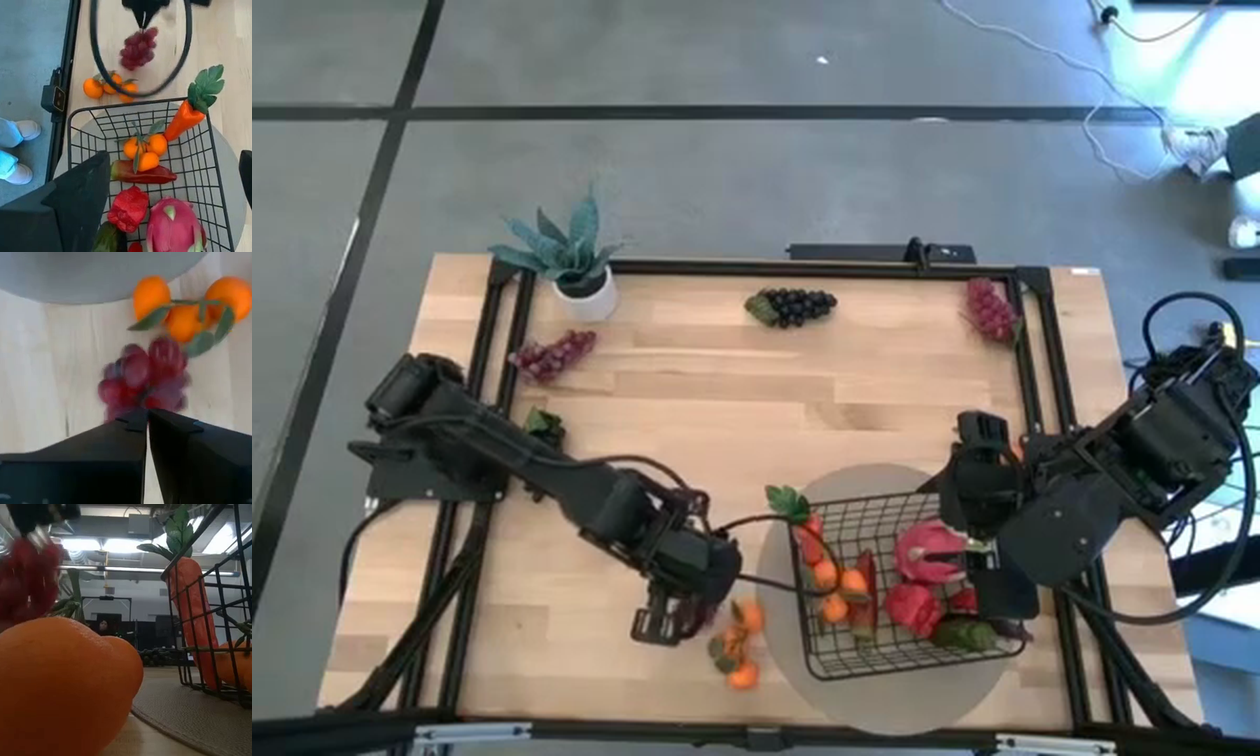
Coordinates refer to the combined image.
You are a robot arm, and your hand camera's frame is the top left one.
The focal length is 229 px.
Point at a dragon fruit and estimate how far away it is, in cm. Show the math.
Location: (170, 224)
Endpoints: (148, 224), (200, 224)
Span in the image = 200 − 148 = 52 px
Physical span ≈ 8.3 cm
Distance = focal length × physical span ÷ span in the image = 229 × 8.3 ÷ 52 = 36.6 cm
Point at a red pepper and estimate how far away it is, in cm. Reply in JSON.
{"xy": [143, 174], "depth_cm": 42.2}
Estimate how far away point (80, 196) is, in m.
0.075
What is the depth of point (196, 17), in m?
0.554
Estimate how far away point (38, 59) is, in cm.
125.7
